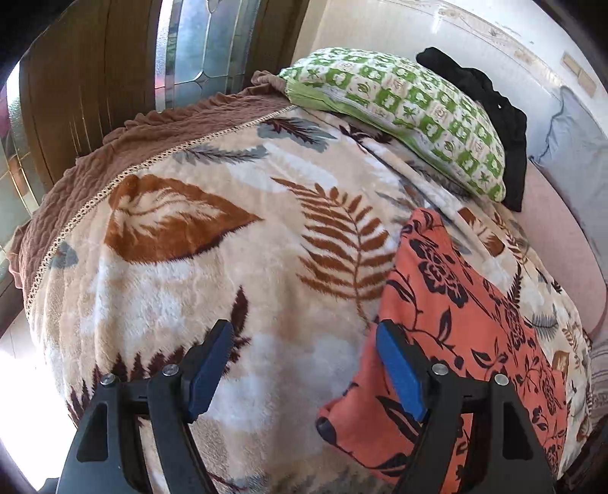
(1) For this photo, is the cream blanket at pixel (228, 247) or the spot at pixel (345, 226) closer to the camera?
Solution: The cream blanket at pixel (228, 247)
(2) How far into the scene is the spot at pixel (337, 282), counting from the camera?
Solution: Roughly 7.4 in
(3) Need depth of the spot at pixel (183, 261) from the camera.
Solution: Roughly 6.3 in
